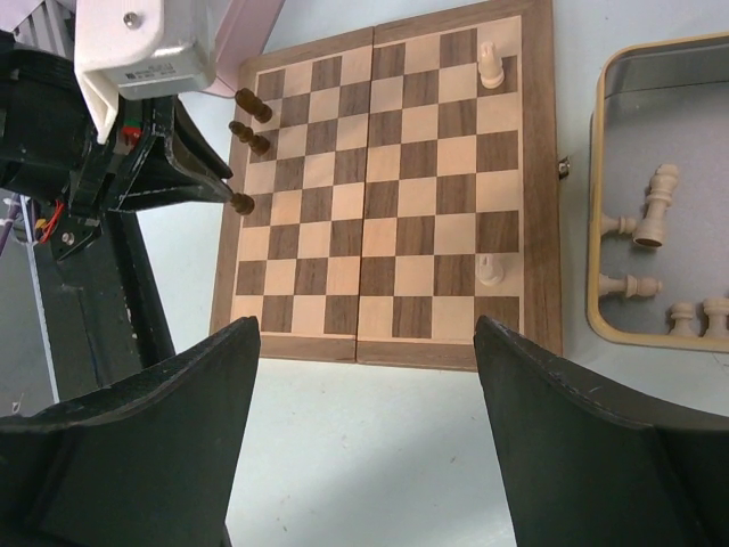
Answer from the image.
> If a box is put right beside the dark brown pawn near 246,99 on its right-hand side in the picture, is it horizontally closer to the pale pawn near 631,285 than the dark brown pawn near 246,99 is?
yes
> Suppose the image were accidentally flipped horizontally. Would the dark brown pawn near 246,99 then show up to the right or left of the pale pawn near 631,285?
right
